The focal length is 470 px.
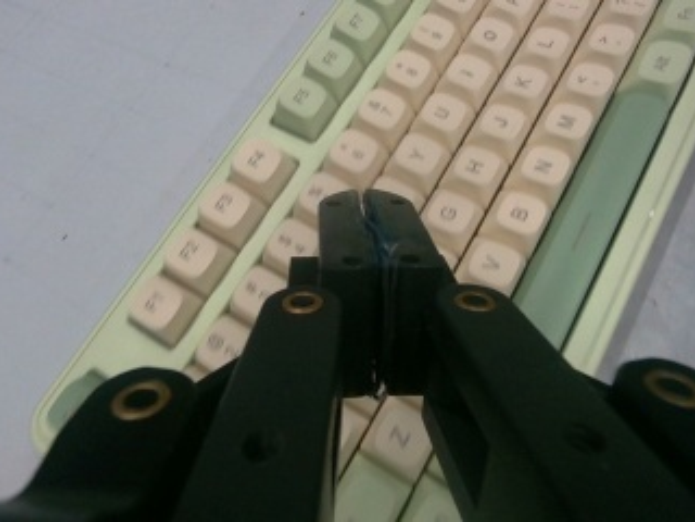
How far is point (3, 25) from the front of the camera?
0.27m

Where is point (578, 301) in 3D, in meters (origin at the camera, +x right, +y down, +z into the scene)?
(0.067, 0.012, 0.138)

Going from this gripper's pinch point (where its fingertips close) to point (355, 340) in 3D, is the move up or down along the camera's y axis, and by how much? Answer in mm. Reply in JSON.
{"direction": "down", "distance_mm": 19}

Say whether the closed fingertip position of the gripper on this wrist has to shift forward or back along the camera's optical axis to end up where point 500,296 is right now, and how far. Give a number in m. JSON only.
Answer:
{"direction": "back", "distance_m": 0.027}

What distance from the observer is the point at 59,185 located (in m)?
0.22

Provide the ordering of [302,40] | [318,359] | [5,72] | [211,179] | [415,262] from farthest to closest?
1. [5,72]
2. [302,40]
3. [211,179]
4. [415,262]
5. [318,359]

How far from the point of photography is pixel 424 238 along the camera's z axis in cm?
9.6

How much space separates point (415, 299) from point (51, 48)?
272 mm

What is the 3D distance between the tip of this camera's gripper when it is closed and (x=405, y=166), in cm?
5.8

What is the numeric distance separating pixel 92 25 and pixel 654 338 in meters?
0.30

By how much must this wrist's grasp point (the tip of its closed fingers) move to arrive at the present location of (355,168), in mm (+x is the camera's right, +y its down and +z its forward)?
(0, -26, 48)

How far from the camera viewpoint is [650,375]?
0.07m

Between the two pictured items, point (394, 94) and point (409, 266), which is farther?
point (394, 94)

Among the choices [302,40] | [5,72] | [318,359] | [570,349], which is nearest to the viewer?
[318,359]

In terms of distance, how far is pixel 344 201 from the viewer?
0.378 feet

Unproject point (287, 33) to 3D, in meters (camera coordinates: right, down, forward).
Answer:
(-0.030, -0.112, 0.232)

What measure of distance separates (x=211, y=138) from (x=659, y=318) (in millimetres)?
190

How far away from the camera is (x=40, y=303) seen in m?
0.20

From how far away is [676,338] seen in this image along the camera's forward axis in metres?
0.15

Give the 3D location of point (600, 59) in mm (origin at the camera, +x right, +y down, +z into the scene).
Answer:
(88, -70, 165)

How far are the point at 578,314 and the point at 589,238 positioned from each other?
0.075 feet

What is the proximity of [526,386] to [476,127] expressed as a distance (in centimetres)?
11.8

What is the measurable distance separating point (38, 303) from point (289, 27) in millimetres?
173

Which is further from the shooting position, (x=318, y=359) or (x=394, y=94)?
(x=394, y=94)

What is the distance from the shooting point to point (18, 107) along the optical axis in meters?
0.24

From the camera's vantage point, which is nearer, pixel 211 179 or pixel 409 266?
pixel 409 266

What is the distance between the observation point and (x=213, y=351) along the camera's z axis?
138 mm
